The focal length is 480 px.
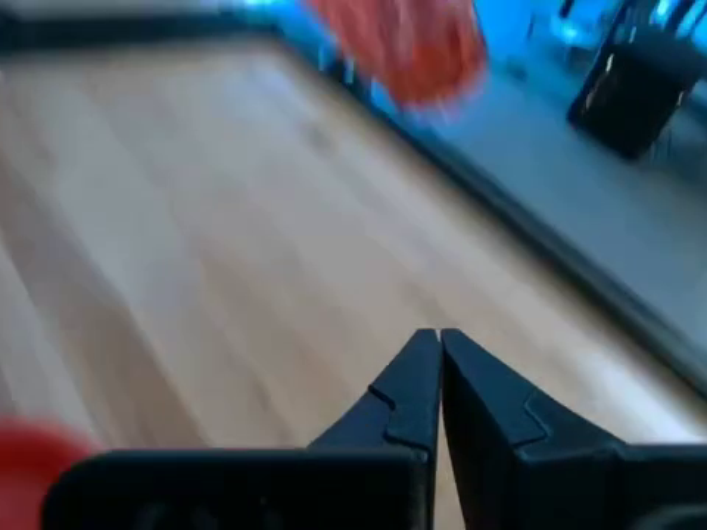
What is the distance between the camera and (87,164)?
413mm

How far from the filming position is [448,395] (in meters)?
0.09

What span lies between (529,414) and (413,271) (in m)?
0.34

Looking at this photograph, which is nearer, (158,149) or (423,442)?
(423,442)

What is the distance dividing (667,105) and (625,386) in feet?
9.07

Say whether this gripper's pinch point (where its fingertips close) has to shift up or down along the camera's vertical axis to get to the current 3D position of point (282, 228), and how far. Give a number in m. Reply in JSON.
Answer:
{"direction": "up", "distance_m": 0.049}

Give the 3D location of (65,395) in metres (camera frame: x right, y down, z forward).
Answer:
(-0.160, 0.073, 0.281)

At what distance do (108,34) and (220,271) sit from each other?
35.6cm

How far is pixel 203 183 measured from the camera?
42.5 centimetres

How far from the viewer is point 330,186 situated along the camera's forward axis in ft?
1.50

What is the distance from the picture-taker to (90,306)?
12.70 inches

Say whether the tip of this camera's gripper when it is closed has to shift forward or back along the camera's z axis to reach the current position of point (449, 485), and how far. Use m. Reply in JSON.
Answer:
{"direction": "forward", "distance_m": 0.174}

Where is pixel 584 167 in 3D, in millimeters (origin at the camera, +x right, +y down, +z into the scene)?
(1270, -540, 2519)

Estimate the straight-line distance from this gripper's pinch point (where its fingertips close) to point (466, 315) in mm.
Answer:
278

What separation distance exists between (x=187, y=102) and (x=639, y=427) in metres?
0.50

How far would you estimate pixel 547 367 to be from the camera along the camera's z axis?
0.35 metres

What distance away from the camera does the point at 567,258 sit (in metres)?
0.43

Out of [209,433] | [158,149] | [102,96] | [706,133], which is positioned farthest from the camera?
[706,133]

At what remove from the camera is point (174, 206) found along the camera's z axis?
39.8 centimetres

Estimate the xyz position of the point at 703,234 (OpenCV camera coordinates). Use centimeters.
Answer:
(180.4, -15.6, 229.1)

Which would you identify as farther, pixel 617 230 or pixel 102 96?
pixel 617 230

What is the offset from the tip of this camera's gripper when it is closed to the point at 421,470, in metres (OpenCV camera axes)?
(-0.016, -0.004, -0.073)

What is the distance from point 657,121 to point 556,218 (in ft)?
3.44

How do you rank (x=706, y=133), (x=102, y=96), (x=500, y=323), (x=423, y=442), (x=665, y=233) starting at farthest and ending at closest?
1. (x=706, y=133)
2. (x=665, y=233)
3. (x=102, y=96)
4. (x=500, y=323)
5. (x=423, y=442)

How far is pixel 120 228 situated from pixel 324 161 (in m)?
0.20

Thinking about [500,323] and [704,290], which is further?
[704,290]

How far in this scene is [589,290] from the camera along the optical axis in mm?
412
